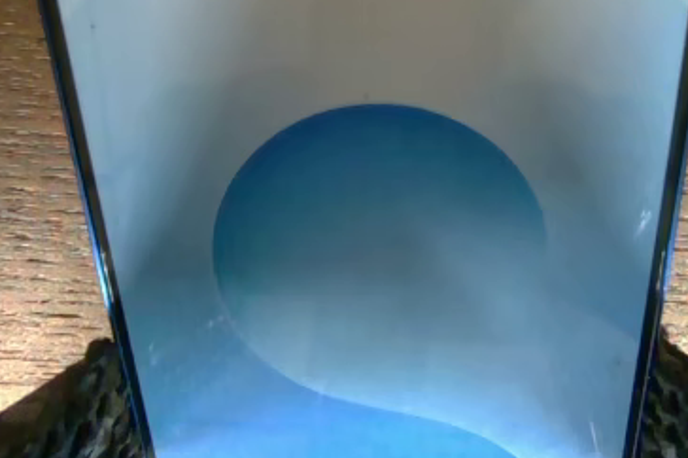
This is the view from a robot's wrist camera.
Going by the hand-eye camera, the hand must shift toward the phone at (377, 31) up.
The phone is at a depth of 6.8 centimeters.
